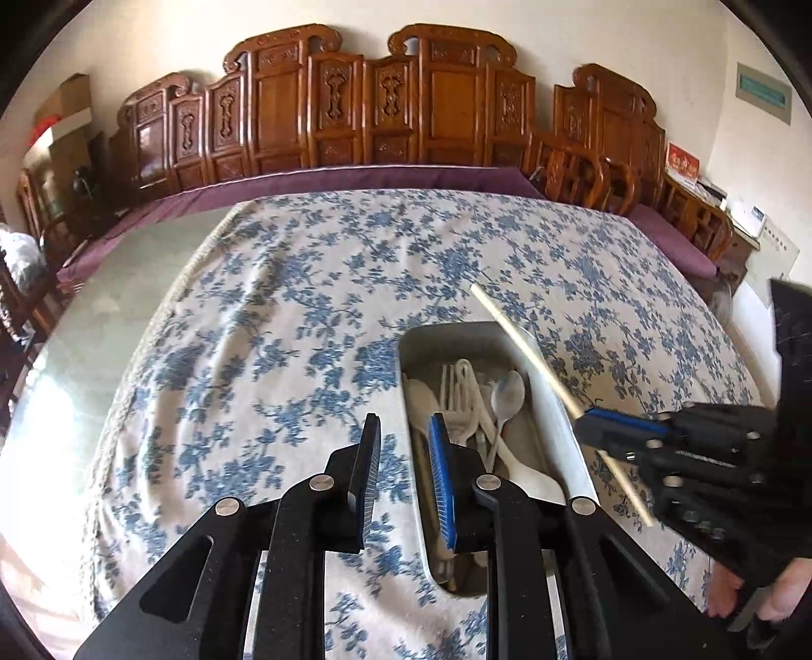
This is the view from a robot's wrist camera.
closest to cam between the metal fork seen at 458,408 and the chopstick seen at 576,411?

The chopstick

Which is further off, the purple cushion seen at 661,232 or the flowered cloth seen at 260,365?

The purple cushion

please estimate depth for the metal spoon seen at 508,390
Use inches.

Roughly 10.3 in

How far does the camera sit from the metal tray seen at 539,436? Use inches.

Roughly 9.9 in

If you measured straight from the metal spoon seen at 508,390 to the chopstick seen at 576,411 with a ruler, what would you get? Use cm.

Roughly 10.7 cm

